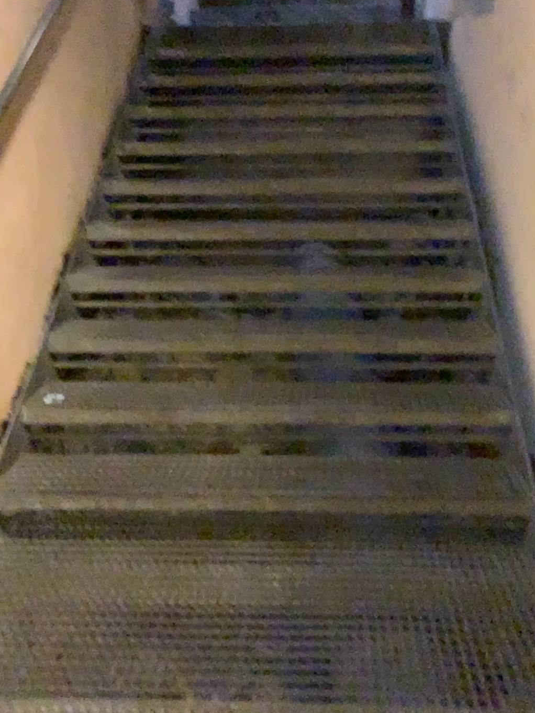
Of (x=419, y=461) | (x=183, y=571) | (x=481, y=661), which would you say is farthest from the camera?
(x=419, y=461)

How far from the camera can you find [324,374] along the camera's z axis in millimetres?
3301

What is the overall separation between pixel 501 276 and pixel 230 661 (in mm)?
2050

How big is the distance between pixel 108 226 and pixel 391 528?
70.8 inches

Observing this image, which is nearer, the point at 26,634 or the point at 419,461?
the point at 26,634

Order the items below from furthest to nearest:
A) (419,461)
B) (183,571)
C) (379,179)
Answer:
(379,179) → (419,461) → (183,571)

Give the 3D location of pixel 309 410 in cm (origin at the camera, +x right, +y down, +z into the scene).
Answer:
(14, 18, 274)

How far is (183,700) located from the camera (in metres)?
1.85

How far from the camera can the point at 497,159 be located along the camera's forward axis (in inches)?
135

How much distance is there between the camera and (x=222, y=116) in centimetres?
414

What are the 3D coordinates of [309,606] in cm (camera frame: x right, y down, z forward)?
(11, 65, 218)

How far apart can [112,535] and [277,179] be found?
179 cm

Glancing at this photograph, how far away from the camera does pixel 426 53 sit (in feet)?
15.3

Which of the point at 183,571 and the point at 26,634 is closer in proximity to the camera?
the point at 26,634

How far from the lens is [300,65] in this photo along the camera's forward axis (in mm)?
4571

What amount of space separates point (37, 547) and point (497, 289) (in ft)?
6.64

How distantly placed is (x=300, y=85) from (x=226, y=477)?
2.55 metres

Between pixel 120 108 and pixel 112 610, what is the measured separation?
288 cm

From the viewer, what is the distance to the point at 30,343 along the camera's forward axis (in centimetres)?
296

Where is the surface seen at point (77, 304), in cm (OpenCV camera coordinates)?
(-75, -21, 327)

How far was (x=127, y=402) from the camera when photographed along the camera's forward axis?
111 inches

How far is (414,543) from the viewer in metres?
2.47
